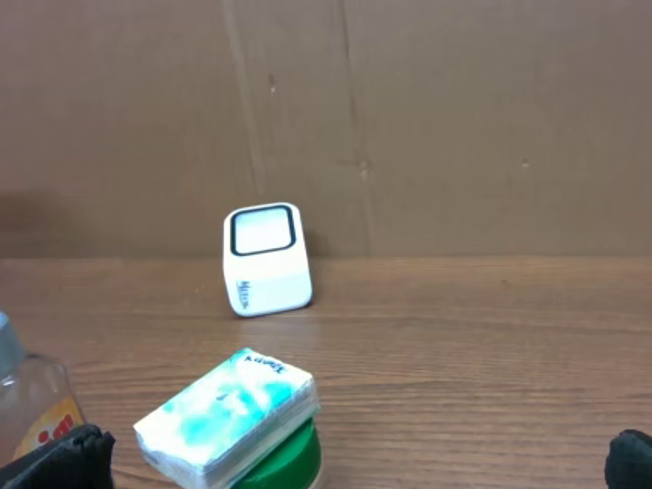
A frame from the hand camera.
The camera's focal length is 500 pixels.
Longest side of the teal packet near 226,421 — how long? Report lengths in cm.
7.4

If I'm looking through this camera, how far away is the teal packet near 226,421? Report lengths in cm.
22.3

